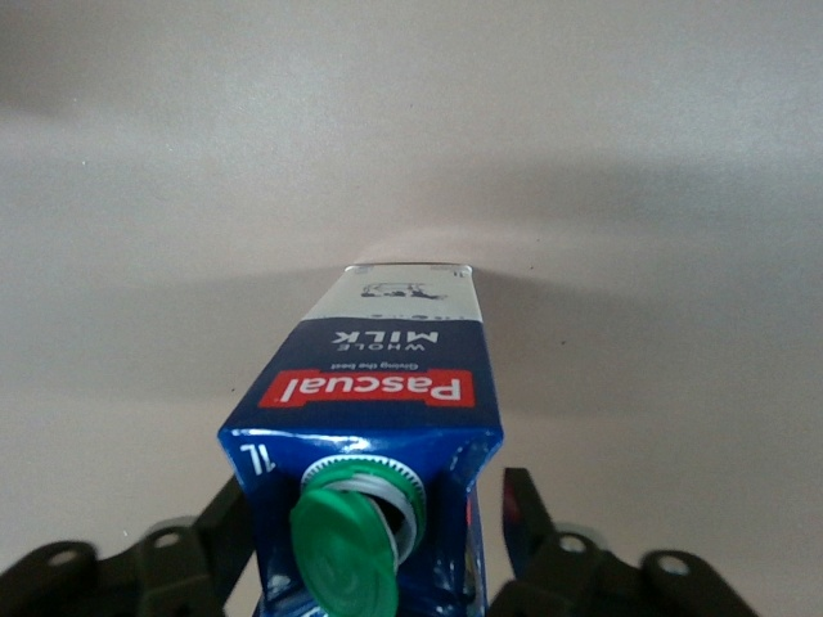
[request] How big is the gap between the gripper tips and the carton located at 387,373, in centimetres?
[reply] 4.8
